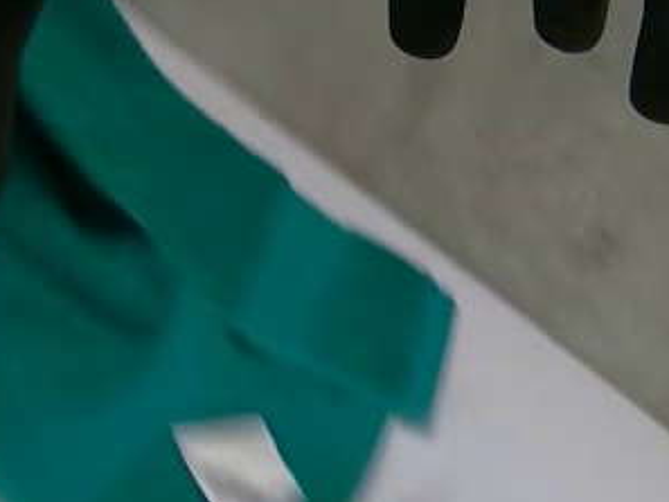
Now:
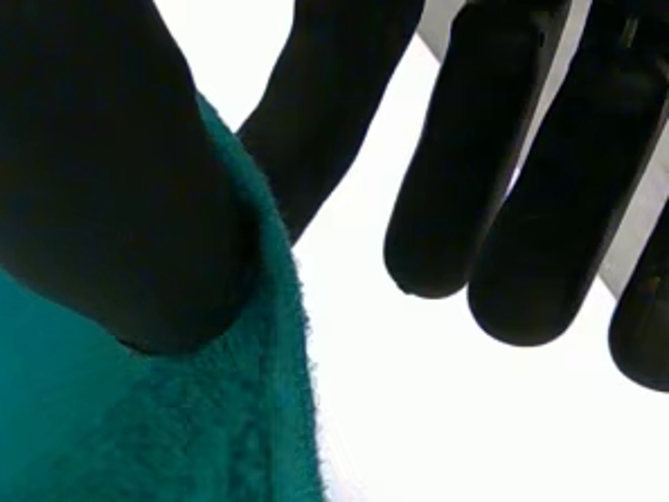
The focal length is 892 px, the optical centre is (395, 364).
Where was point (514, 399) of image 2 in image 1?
out of view
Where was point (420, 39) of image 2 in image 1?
[414, 233]
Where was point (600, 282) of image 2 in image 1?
out of view
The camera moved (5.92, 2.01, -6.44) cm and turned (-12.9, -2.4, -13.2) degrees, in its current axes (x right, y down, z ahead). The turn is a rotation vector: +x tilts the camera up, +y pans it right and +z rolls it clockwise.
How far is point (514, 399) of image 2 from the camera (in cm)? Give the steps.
Same point in image 1: out of view, so can't triangulate
Estimated depth ≈ 48.6 cm
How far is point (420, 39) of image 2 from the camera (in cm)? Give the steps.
Same point in image 1: (414, 233)
Lens distortion: small
With the camera's turn undone = (414, 233) rotated by (12.9, 2.4, 13.2) degrees = (509, 31)
Parallax in x = 509 − 420 = 89 px
Pixels from centre = 509 − 395 = 114 px
Depth = (focal length × move right − pixels from centre × move ahead) / parallax = (892 × 5.92 − 114 × (-6.44)) / 89 = (5280.64 − (-734.16)) / 89 = 6014.8 / 89 = 67.6 cm
